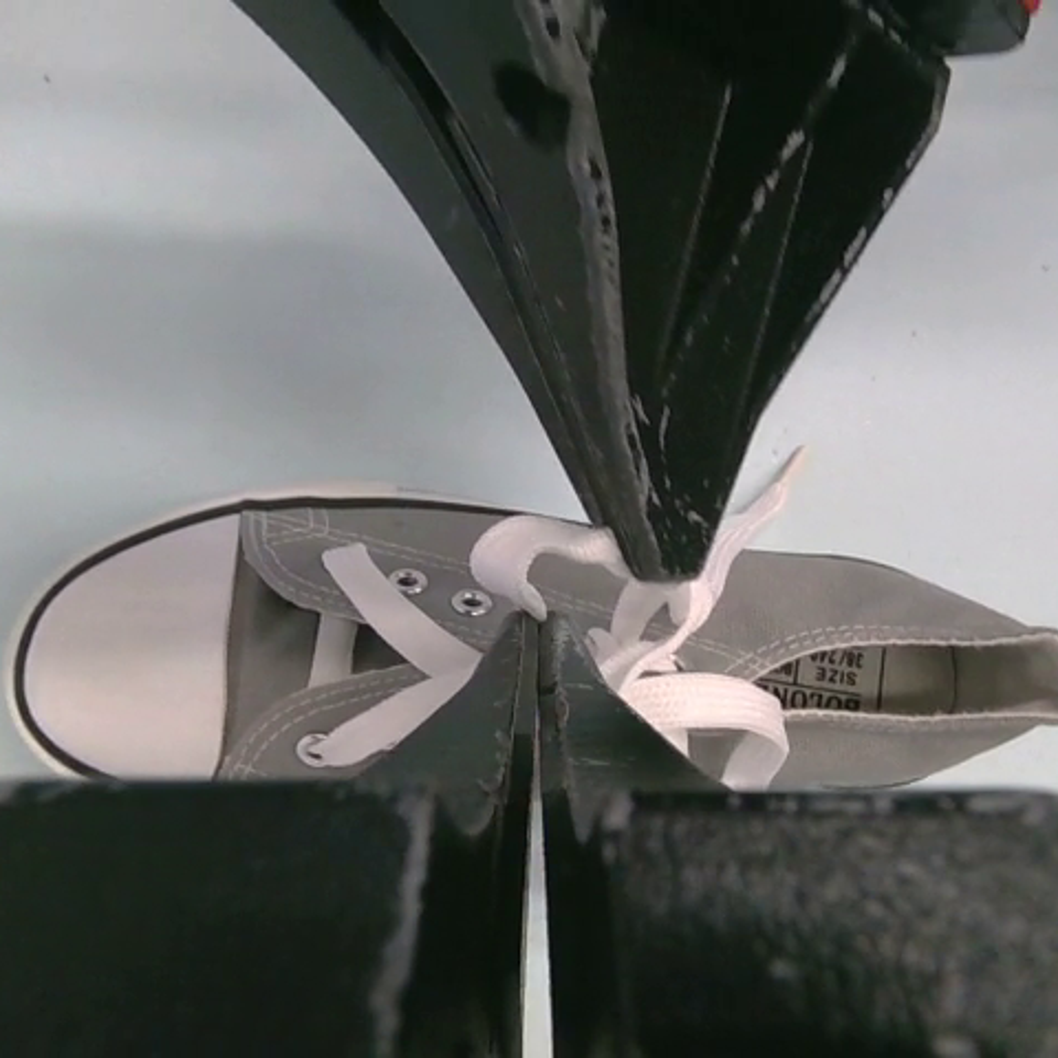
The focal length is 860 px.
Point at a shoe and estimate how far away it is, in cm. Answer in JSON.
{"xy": [243, 640], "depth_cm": 20.3}
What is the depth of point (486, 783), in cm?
7.9
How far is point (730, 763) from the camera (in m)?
0.18
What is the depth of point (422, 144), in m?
0.10
